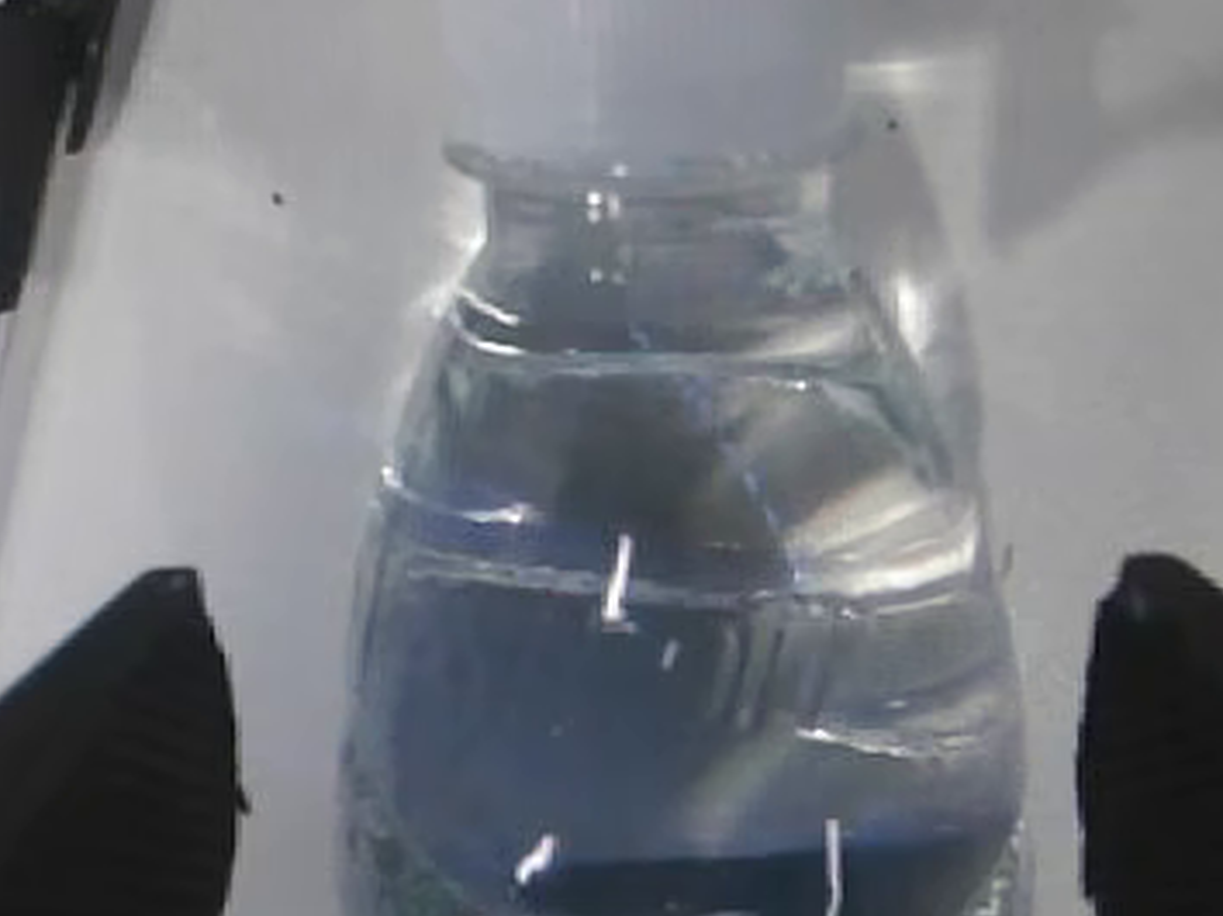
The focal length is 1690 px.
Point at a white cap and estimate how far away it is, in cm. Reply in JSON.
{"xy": [630, 29], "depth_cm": 16.0}
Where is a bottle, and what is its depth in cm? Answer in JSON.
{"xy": [682, 755], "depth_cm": 16.0}
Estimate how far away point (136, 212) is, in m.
0.166
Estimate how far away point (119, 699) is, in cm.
9.6
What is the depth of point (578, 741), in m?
0.160
